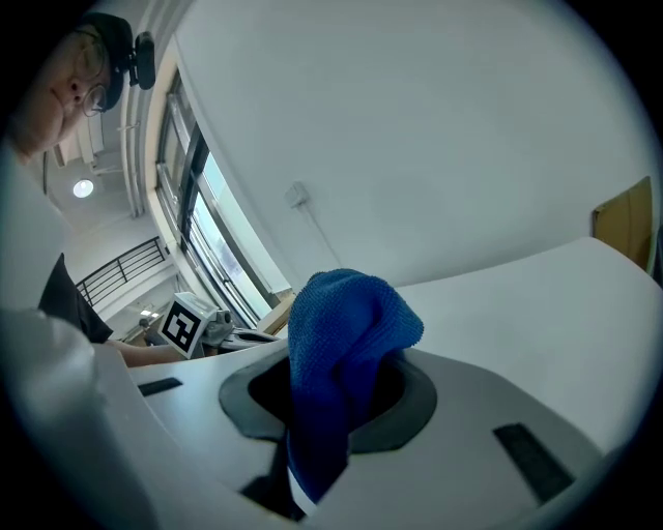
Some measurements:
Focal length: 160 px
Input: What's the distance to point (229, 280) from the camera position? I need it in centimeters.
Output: 209.2 centimeters
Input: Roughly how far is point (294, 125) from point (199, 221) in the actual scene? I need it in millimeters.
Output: 2236 millimeters
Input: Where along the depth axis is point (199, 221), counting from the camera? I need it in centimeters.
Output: 184.6 centimeters
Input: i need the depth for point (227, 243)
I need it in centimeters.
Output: 155.6 centimeters
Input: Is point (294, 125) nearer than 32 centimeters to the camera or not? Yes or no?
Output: no
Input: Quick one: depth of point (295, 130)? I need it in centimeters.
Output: 50.1 centimeters
